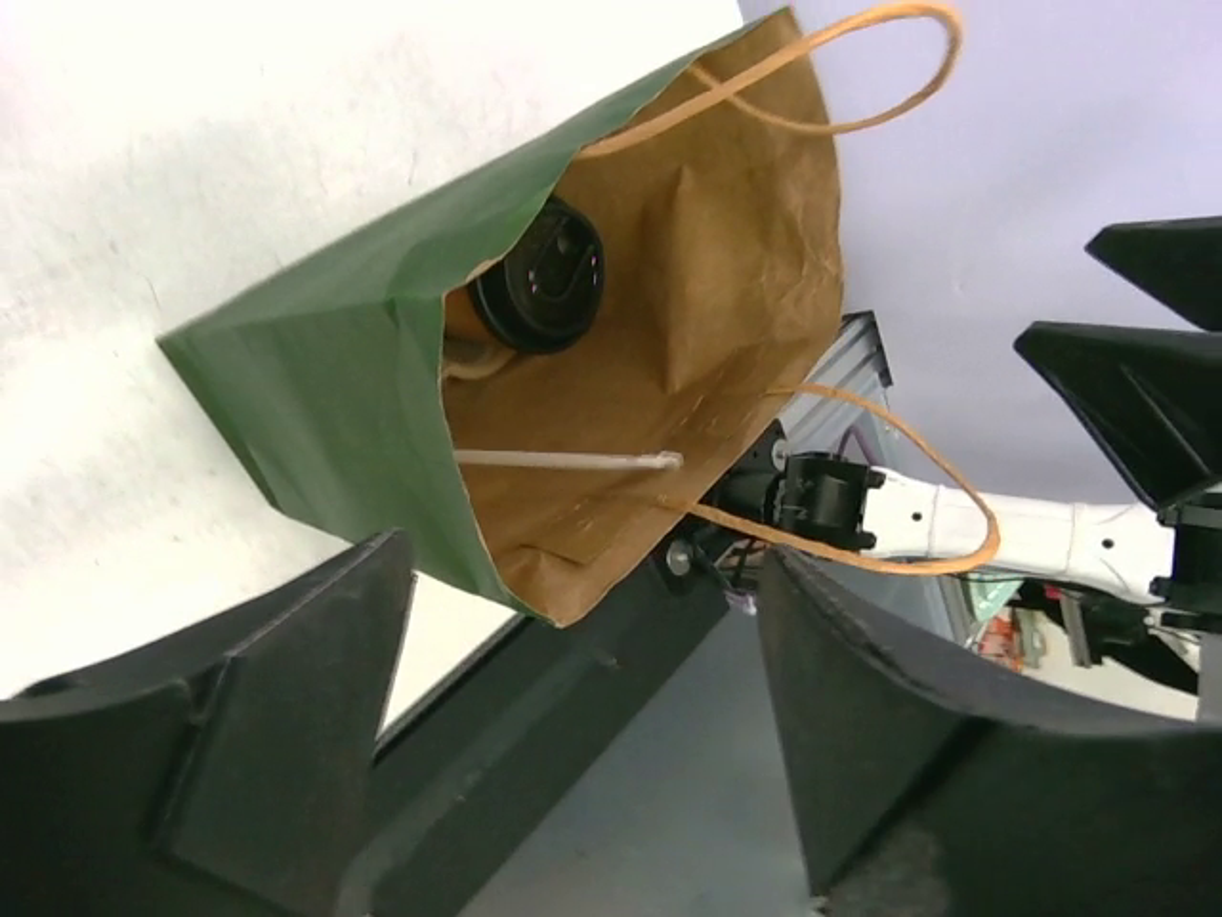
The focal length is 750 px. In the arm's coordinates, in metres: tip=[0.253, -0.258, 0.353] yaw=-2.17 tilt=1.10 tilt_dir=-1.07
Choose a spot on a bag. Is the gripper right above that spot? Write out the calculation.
Bag: pixel (711, 199)
Going straight down, the gripper lands at: (196, 512)
Gap right in the image ≈ 0.184 m
Gap up in the image ≈ 0.157 m
Image right, in the arm's axes = (cos(yaw), sin(yaw)) = (cos(-2.17), sin(-2.17)) = (-0.564, -0.826)
Image up, in the arm's axes = (-sin(yaw), cos(yaw)) = (0.826, -0.564)
Move = gap right × image right + gap up × image up = 0.184 × (-0.564, -0.826) + 0.157 × (0.826, -0.564) = (0.026, -0.241) m
Target = tip + move = (0.253, -0.258) + (0.026, -0.241) = (0.279, -0.499) m
Distance to move = √(0.026² + (-0.241)²) = 0.242 m
Lined up (within 0.02 m)? 0.242 ≥ 0.02, so no
